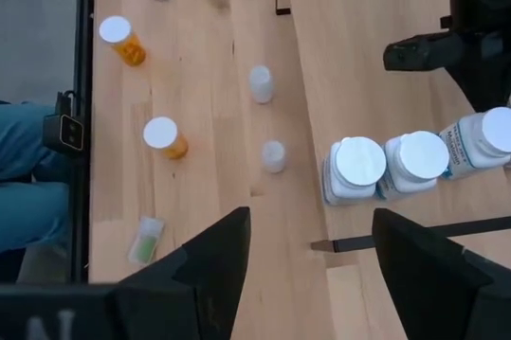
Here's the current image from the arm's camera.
Query: In normalised coordinates running from -1 at the right edge to +1 at the left edge, is the white bottle at 487,135's horizontal coordinate negative or positive?
A) positive
B) negative
Result: B
Query: Someone directly in front of the camera, looking back at it, wants to face the white bottle at 487,135. Should they turn left or right?
A) left
B) right
Result: A
Query: To drop the white-capped bottle at 355,161 out of the shot soonest, which way should the camera pan, left or right?
A) right
B) left
Result: B
